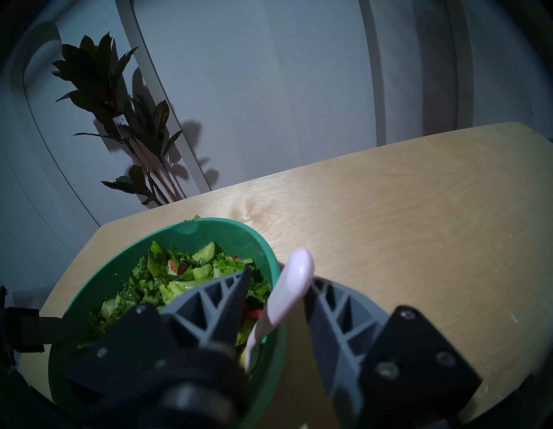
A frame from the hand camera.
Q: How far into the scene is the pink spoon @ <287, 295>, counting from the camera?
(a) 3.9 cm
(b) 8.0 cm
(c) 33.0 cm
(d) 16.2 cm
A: (b)
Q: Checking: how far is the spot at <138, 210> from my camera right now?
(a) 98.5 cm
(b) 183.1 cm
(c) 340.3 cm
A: (b)
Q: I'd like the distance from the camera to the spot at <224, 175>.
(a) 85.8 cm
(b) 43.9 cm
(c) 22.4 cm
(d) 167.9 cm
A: (d)
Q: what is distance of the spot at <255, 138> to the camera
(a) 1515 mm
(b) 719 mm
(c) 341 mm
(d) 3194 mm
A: (a)
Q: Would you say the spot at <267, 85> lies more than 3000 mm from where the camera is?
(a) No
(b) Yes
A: (a)
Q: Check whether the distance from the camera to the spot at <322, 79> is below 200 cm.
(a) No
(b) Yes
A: (b)
